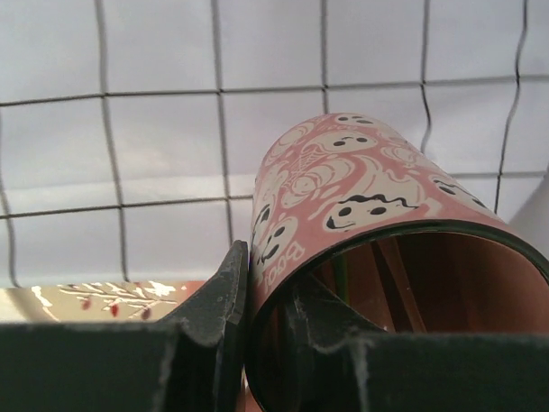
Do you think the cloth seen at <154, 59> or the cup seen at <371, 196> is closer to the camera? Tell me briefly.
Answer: The cup is nearer.
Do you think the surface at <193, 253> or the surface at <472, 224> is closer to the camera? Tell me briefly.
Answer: The surface at <472, 224> is nearer.
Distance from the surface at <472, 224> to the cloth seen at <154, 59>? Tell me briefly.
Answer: It comes to 25.8 cm.
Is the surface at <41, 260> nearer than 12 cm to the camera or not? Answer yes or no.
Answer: no
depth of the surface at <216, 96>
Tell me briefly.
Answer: Close to 28.8 cm.
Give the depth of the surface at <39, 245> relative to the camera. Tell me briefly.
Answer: The camera is 29.2 cm from the surface at <39, 245>.
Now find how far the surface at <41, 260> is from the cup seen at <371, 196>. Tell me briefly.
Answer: Around 28.4 cm.
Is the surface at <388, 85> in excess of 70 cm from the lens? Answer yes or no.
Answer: no
